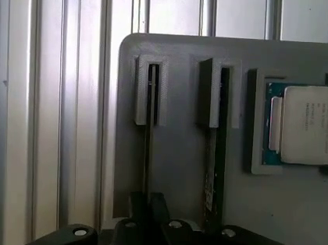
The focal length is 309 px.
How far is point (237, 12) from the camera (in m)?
0.180
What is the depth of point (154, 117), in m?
0.153
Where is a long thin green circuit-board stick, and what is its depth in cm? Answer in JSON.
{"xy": [149, 128], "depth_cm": 15.5}
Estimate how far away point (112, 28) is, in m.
0.178
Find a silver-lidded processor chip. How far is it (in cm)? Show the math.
Location: (311, 124)
Edge pixels: (315, 164), (320, 86)
Size in the image = √((320 - 315)² + (164 - 86)²) = 78 px
Real size ≈ 4.2 cm
Distance = focal length · real size / size in the image = 309 · 4.2 / 78 = 16.6 cm
